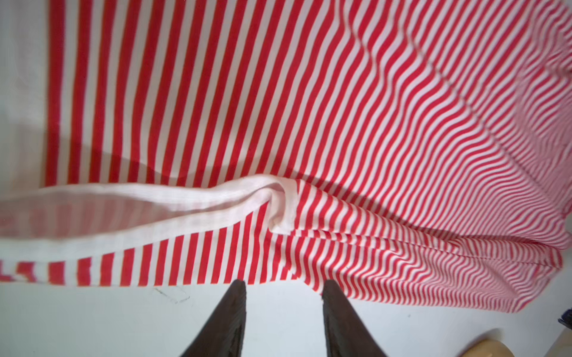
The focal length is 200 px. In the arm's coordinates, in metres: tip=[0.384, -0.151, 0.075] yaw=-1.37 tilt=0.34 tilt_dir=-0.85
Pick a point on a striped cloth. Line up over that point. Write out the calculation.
Striped cloth: at (404, 104)
Spot straight below the gripper: (258, 224)
Gap right in the image ≈ 0.120 m
Gap up in the image ≈ 0.083 m
Image right, in the arm's axes = (cos(yaw), sin(yaw)) = (cos(-1.37), sin(-1.37)) = (0.199, -0.980)
Image up, in the arm's axes = (-sin(yaw), cos(yaw)) = (0.980, 0.199)
Move = gap right × image right + gap up × image up = 0.120 × (0.199, -0.980) + 0.083 × (0.980, 0.199) = (0.105, -0.101) m
New position = tip + move = (0.384, -0.151) + (0.105, -0.101) = (0.489, -0.252) m
Distance to move = √(0.105² + (-0.101)²) = 0.146 m
Lined up before moving (within 0.02 m)? 0.146 ≥ 0.02, so no
